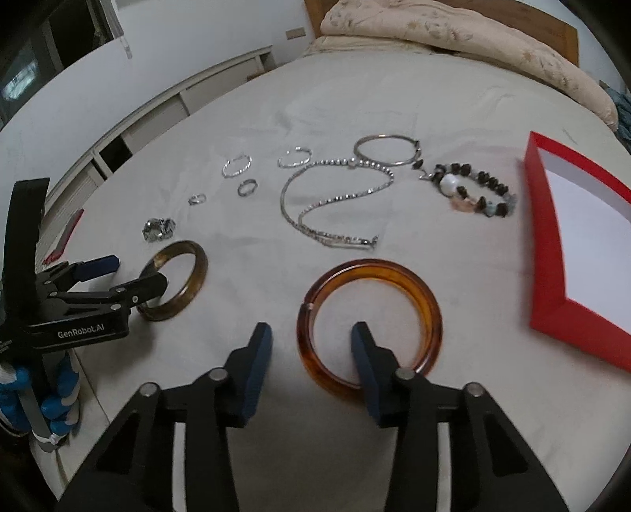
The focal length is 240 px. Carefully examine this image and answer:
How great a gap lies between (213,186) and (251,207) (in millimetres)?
76

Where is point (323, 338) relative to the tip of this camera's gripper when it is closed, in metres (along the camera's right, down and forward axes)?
(0.004, -0.001, -0.015)

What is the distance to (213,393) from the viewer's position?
0.065 m

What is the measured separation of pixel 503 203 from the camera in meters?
0.133

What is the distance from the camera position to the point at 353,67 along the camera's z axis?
0.518 m

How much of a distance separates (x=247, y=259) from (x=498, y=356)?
0.157m

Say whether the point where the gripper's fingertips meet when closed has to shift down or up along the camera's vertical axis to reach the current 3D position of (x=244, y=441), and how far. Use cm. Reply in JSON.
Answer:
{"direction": "down", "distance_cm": 4.8}

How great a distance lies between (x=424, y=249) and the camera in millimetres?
130

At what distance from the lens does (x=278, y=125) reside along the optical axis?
292 mm

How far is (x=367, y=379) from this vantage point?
83 millimetres

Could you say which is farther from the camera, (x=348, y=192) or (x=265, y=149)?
(x=265, y=149)

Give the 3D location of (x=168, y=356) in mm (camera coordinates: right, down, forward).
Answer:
(-91, 57, 125)

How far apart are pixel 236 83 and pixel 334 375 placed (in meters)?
1.881

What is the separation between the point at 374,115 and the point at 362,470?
0.334 metres

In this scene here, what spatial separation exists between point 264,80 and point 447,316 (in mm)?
923

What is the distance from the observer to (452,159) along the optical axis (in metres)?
0.174

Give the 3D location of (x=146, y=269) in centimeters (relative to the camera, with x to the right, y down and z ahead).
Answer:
(-14.6, 0.3, 17.5)

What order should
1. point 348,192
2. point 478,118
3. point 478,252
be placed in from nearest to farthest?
1. point 478,252
2. point 348,192
3. point 478,118

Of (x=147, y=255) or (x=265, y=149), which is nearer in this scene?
(x=147, y=255)

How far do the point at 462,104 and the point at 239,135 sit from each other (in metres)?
0.345

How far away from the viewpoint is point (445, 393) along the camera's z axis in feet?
0.221

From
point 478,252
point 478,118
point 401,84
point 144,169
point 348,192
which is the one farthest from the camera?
point 144,169

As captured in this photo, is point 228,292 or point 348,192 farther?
point 348,192

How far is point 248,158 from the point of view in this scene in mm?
248

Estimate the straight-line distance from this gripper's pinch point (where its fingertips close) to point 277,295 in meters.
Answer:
0.029

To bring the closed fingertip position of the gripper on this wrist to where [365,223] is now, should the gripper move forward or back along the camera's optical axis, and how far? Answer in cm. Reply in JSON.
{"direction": "forward", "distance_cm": 2.2}

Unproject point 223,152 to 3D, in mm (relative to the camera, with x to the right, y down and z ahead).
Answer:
(-121, -152, 283)
